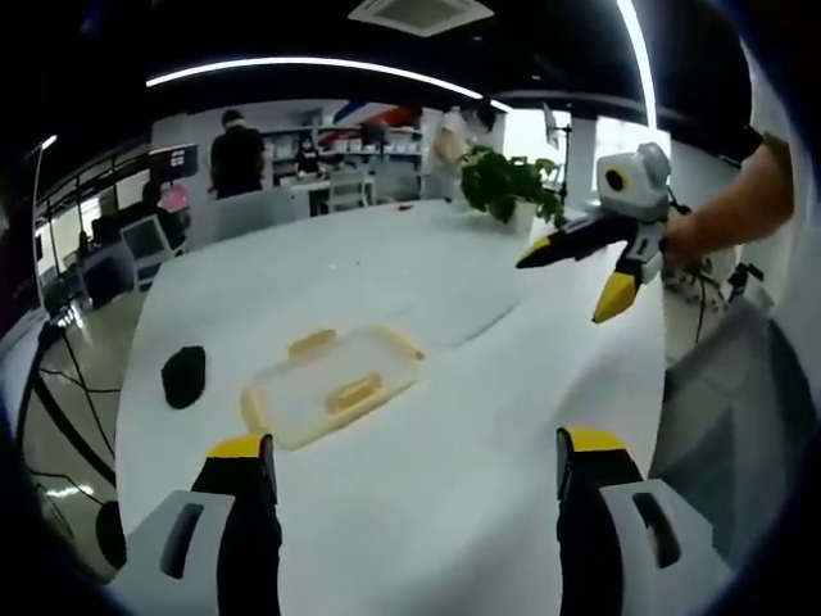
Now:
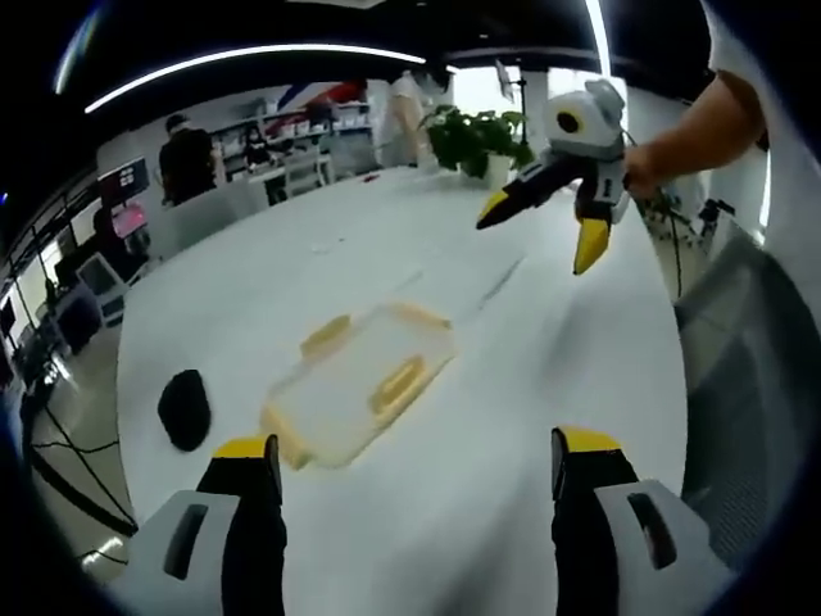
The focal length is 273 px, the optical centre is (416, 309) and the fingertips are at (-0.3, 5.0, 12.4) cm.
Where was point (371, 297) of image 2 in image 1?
[362, 318]
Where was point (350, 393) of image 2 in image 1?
[314, 392]
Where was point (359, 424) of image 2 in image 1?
[314, 419]
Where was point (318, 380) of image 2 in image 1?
[295, 378]
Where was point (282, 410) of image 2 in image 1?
[259, 394]
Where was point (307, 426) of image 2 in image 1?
[274, 411]
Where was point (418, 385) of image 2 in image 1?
[375, 400]
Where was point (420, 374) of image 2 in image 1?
[377, 390]
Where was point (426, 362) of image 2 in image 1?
[384, 381]
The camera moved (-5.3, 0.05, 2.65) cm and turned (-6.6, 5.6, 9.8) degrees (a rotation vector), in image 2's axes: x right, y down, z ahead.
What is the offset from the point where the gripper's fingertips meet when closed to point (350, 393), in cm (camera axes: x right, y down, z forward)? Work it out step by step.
Same point in image 1: (314, 392)
Lens distortion: too large to triangulate
Estimated depth ≈ 22.8 cm
Right of the camera ≈ -5.8 cm
Down from the camera ≈ 7.4 cm
Offset = (right, down, depth) - fingertips = (-5.8, 7.4, 22.8) - (-0.3, 5.0, 12.4) = (-5.5, 2.4, 10.4) cm
Between the fingers? no
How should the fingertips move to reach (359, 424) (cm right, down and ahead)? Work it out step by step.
Same point in image 1: (314, 419)
Lens distortion: too large to triangulate
Estimated depth ≈ 20.4 cm
Right of the camera ≈ -4.6 cm
Down from the camera ≈ 9.3 cm
Offset = (right, down, depth) - fingertips = (-4.6, 9.3, 20.4) - (-0.3, 5.0, 12.4) = (-4.3, 4.3, 8.0) cm
Between the fingers? no
